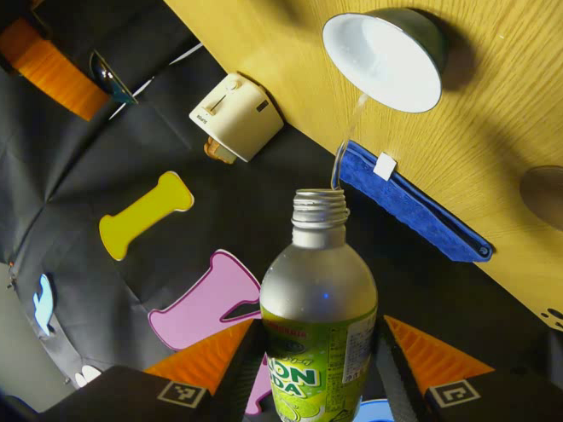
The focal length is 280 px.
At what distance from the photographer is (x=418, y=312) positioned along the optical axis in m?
0.449

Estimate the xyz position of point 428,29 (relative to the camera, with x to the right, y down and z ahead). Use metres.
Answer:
(0.059, -0.087, 0.078)

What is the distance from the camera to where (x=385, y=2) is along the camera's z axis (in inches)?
3.88

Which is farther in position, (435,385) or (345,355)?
(345,355)

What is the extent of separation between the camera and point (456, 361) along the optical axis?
76 millimetres

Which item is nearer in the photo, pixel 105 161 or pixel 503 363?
pixel 503 363

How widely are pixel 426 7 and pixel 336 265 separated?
0.487ft

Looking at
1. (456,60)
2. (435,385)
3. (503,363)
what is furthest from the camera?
(503,363)

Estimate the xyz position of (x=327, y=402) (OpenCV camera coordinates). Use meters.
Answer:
(0.019, 0.116, 0.110)

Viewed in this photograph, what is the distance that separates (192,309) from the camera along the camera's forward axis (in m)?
0.561

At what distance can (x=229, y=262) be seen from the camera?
0.583 m

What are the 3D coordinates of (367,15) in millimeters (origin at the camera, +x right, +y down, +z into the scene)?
(30, -87, 77)

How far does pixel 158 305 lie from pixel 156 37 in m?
0.731

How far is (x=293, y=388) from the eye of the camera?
0.114 meters

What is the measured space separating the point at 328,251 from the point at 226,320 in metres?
0.508

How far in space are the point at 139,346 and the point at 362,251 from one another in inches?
25.12

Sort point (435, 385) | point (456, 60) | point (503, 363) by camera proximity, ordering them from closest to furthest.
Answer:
1. point (435, 385)
2. point (456, 60)
3. point (503, 363)

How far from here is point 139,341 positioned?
22.87 inches

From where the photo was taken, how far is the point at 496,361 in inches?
14.73

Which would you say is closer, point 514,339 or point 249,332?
point 249,332

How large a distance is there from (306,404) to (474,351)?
52.9 centimetres

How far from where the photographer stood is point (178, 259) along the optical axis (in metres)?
0.629

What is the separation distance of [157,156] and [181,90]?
0.641 ft
